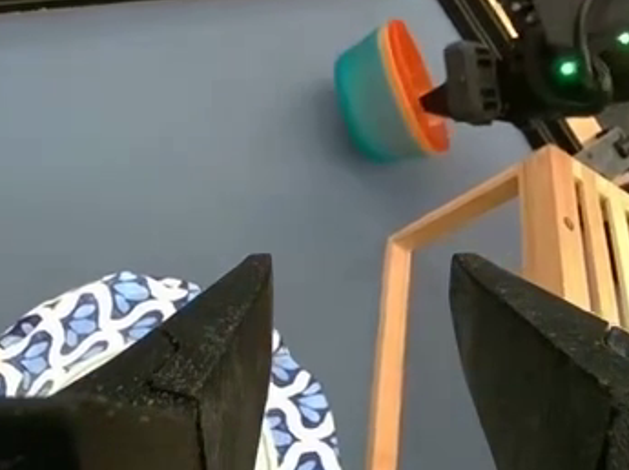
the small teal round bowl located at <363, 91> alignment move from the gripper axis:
3.3 cm to the right; 4.4 cm down
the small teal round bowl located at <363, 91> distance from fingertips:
39.4 cm
